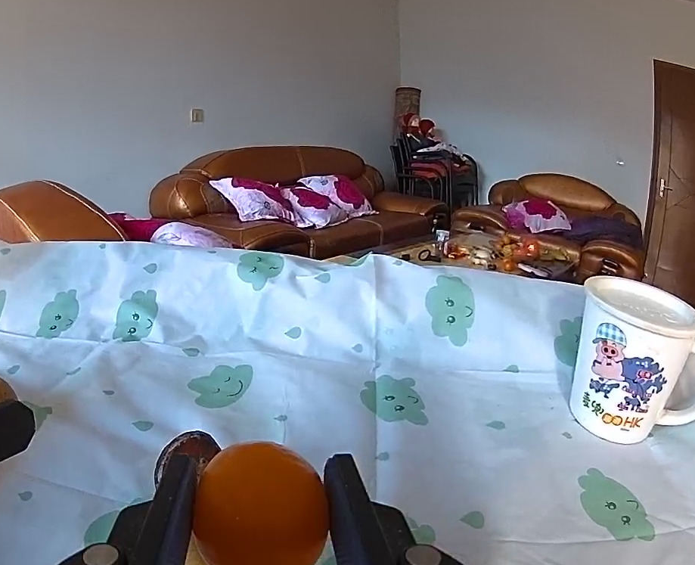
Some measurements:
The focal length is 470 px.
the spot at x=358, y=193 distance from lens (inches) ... 132
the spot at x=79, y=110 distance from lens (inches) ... 86
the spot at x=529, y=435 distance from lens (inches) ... 11
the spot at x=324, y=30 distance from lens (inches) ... 142
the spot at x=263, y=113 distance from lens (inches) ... 129
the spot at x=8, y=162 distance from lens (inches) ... 75
